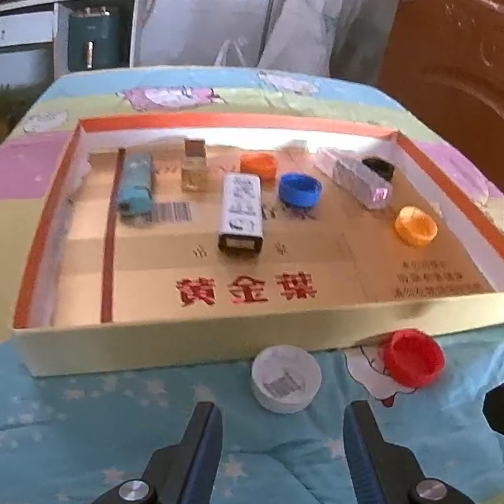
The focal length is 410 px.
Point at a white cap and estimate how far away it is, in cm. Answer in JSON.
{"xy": [286, 378], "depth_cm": 17.4}
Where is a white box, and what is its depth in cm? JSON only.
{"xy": [239, 214], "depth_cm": 23.4}
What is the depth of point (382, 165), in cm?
34.2
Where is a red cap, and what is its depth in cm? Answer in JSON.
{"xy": [413, 359], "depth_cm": 19.9}
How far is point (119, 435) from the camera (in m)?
0.149
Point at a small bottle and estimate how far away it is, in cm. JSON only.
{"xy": [193, 167], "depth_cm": 25.9}
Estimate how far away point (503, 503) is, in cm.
15.4
